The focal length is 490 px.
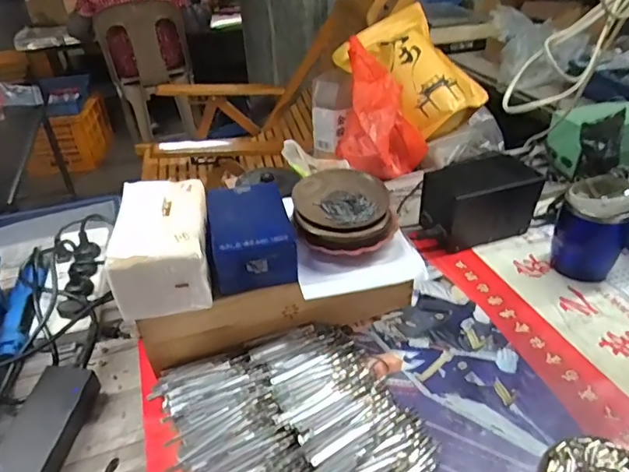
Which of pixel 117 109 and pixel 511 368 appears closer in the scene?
pixel 511 368

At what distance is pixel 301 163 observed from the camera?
35.21 inches

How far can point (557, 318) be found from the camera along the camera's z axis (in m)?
0.629

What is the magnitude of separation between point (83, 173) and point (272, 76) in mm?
1038

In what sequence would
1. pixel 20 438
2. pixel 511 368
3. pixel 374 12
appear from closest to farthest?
pixel 20 438 < pixel 511 368 < pixel 374 12

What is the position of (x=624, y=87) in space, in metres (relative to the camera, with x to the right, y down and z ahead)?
(0.691, -0.330, 1.090)

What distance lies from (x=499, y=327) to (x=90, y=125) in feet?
7.162

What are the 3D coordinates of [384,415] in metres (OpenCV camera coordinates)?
(0.073, 0.186, 0.507)

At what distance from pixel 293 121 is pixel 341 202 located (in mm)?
1136

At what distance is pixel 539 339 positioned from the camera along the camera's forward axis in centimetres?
60.6

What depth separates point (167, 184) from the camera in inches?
22.66

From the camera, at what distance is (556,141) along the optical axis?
911mm

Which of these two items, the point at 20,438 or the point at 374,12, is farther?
the point at 374,12

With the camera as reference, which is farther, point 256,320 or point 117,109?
point 117,109

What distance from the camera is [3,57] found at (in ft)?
7.724

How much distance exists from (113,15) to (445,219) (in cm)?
175.1

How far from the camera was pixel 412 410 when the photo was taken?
52.7 cm

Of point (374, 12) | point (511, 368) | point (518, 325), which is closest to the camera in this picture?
point (511, 368)

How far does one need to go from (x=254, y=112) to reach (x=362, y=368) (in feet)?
5.596

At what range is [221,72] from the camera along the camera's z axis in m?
2.190

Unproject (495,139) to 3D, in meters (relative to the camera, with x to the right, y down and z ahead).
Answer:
(0.377, -0.202, 1.021)

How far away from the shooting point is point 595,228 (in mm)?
676

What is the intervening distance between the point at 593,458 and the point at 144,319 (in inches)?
18.22
